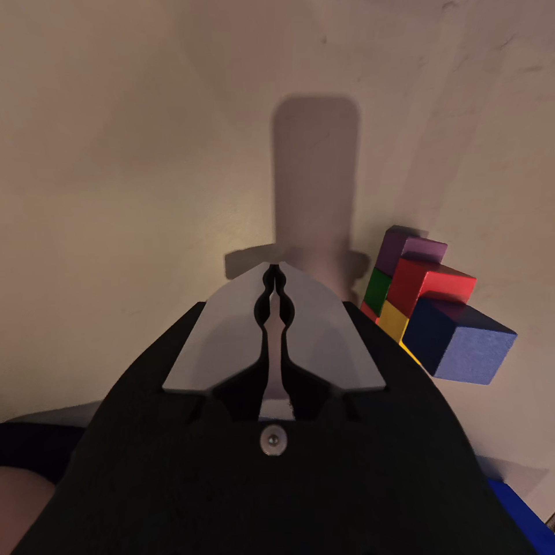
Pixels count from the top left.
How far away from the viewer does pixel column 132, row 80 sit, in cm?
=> ~12.1 cm
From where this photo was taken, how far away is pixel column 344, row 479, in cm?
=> ~4.4 cm
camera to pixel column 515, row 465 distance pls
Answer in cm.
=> ~22.5 cm
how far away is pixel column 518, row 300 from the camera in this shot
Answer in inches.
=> ~6.6 in
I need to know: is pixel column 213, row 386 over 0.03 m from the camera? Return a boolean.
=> true
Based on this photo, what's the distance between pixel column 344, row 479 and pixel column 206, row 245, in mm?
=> ~135 mm
